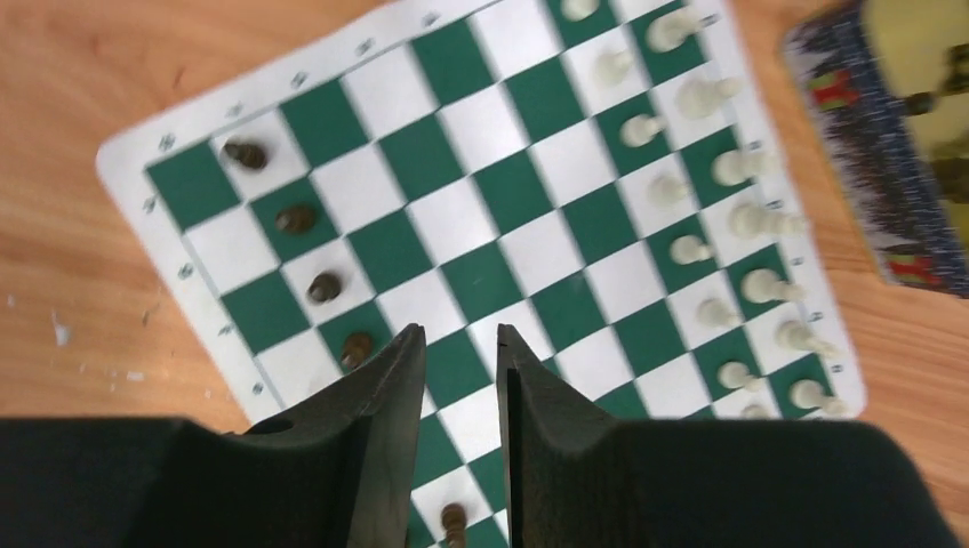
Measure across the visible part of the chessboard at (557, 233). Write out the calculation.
Physical span ≈ 34.0 cm
Edges: (213, 360), (781, 152)
Apparent span = √((781 - 213)² + (360 - 152)²) = 605 px
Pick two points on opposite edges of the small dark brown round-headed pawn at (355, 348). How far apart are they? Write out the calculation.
Physical span ≈ 2.0 cm
Edges: (341, 363), (369, 335)
Apparent span = √((369 - 341)² + (363 - 335)²) = 40 px
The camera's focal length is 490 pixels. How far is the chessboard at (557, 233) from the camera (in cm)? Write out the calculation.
Depth = focal length · physical span / apparent span = 490 · 34.0 / 605 = 27.5 cm
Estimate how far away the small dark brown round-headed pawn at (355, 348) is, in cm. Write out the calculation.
Depth = focal length · physical span / apparent span = 490 · 2.0 / 40 = 24.5 cm
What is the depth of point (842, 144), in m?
0.268
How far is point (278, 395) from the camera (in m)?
0.273
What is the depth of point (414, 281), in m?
0.272
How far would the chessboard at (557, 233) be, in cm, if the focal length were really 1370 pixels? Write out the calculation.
Depth = focal length · physical span / apparent span = 1370 · 34.0 / 605 = 77.0 cm
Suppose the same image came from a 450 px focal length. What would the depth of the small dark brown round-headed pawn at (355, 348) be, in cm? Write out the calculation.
Depth = focal length · physical span / apparent span = 450 · 2.0 / 40 = 22.5 cm
